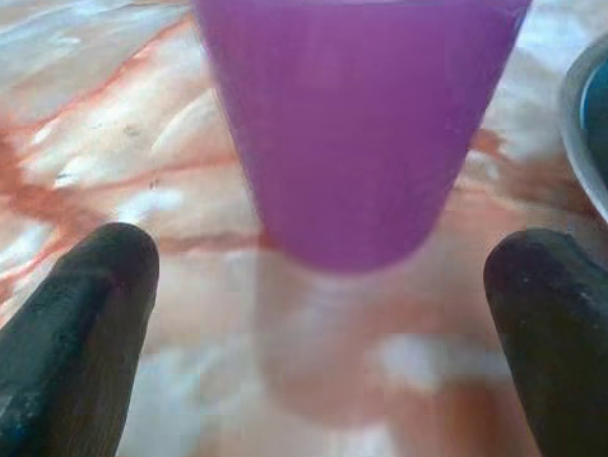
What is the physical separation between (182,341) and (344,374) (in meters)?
0.04

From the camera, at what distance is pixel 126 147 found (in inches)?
7.63

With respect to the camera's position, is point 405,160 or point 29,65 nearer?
point 405,160

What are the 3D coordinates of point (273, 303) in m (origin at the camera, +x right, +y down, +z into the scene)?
(-0.009, 0.020, 0.142)

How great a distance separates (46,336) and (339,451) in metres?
0.07

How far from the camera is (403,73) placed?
0.09 metres

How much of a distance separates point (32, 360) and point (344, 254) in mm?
97

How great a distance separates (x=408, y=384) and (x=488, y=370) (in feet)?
0.06

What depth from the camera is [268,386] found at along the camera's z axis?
4.95 inches

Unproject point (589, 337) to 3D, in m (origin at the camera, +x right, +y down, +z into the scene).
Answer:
(0.038, 0.014, 0.070)

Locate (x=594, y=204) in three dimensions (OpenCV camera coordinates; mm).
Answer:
(62, -5, 113)

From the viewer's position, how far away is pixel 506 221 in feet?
0.51

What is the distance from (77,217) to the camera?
16.8cm

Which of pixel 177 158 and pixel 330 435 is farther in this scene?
pixel 177 158

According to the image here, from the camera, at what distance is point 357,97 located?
0.09 meters

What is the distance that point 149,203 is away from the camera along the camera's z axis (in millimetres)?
171

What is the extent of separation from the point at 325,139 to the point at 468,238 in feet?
0.23

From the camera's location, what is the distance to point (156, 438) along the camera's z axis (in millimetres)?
118

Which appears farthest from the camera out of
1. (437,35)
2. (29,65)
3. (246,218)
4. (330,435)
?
(29,65)

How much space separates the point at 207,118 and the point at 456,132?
0.13 meters

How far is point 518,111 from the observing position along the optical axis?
19.3 cm

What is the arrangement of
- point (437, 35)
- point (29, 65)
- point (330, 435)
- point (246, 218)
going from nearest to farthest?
point (437, 35)
point (330, 435)
point (246, 218)
point (29, 65)

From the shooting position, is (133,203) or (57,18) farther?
(57,18)
